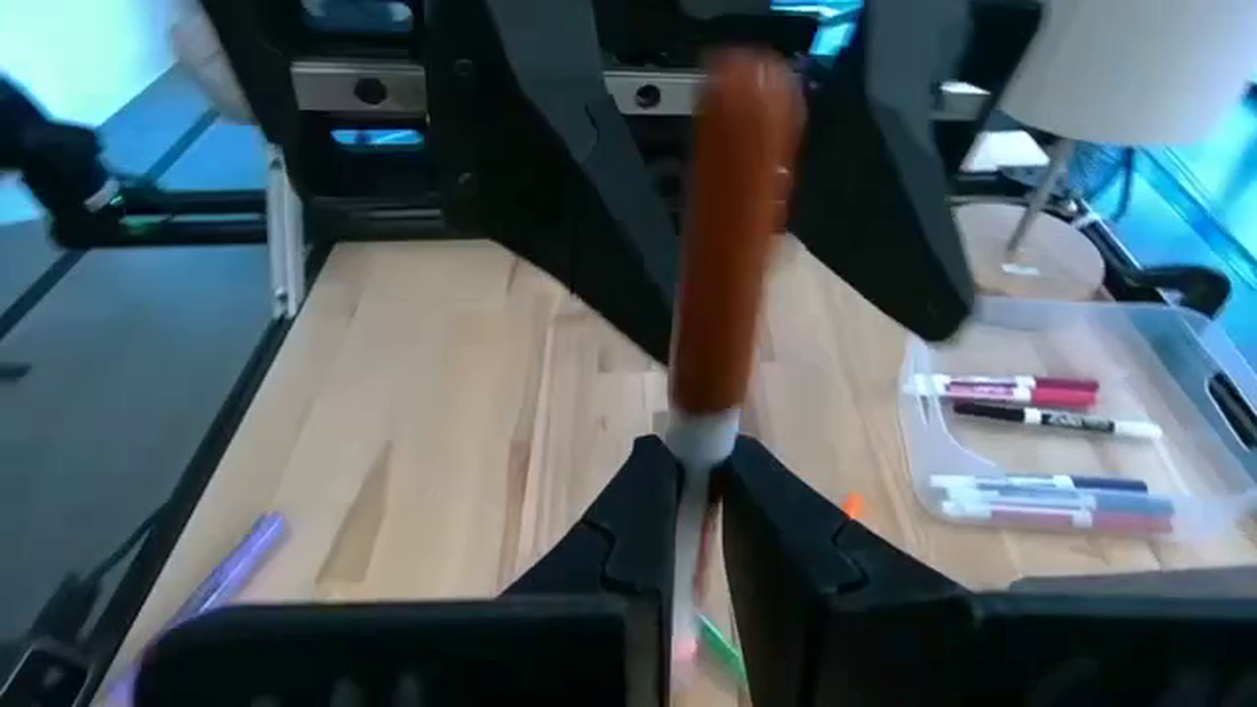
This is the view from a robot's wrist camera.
Test: the brown cap at (749, 114) width greater than 0.93 inches? Answer: No.
Need depth of the purple marker at (238, 568) from the camera. [inches] Answer: 15.3 inches.
What's the overall length of the brown cap at (749, 114)? [inches] Answer: 1.8 inches.
